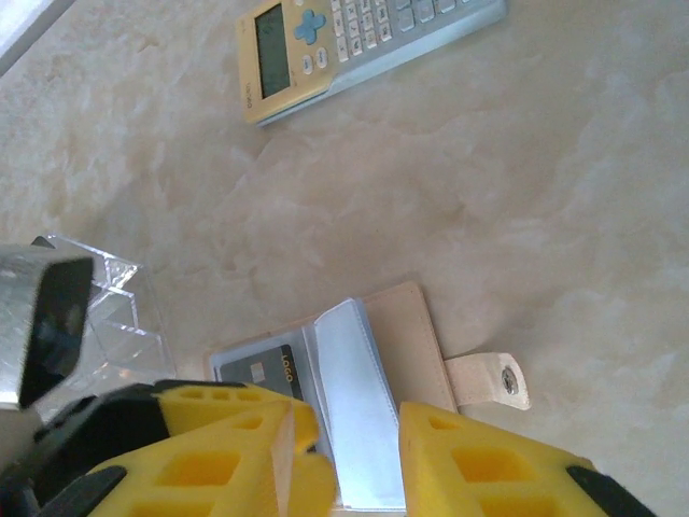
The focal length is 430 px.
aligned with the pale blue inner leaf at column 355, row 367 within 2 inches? No.
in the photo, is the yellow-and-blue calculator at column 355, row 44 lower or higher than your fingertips Higher.
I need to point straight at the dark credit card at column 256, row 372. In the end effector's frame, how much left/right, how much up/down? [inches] 2.1 to the left, 3.7 down
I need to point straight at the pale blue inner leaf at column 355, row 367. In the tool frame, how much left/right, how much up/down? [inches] 0.2 to the right, 2.6 down
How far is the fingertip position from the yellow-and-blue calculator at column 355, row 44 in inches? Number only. 8.1
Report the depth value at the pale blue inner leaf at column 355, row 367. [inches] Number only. 8.3
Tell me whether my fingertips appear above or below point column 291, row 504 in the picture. Above.
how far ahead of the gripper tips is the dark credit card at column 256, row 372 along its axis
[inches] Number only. 5.1
